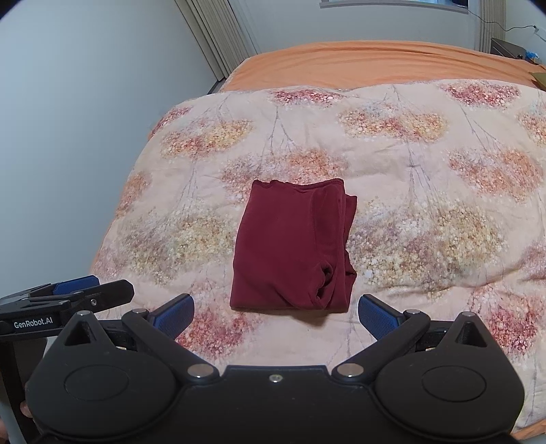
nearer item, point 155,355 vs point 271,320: Point 155,355.
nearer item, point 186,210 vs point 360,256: Point 360,256.
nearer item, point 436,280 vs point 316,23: Point 436,280.
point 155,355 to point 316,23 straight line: 2.692 m.
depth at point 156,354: 0.061 m.
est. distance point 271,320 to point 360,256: 0.190 m.
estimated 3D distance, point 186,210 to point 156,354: 0.564 m.
